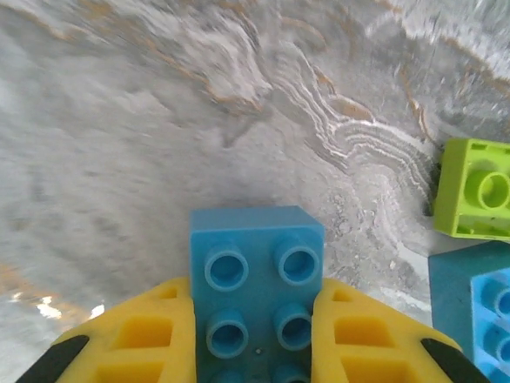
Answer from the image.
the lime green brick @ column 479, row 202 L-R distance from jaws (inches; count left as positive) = -2.9
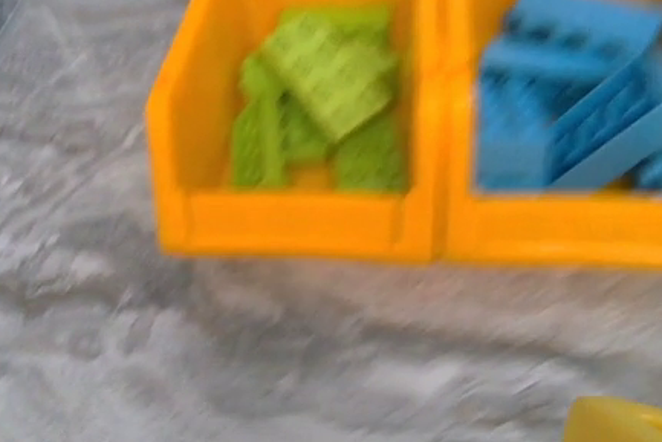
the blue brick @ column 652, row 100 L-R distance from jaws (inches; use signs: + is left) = -6.0
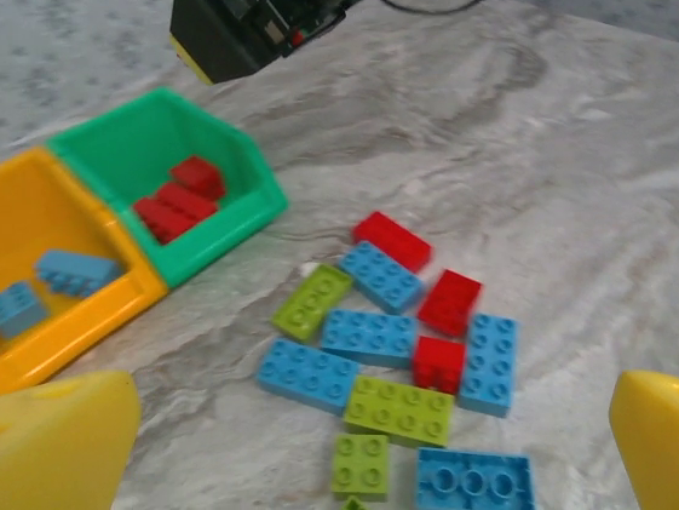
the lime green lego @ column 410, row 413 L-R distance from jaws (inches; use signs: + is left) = -1.0
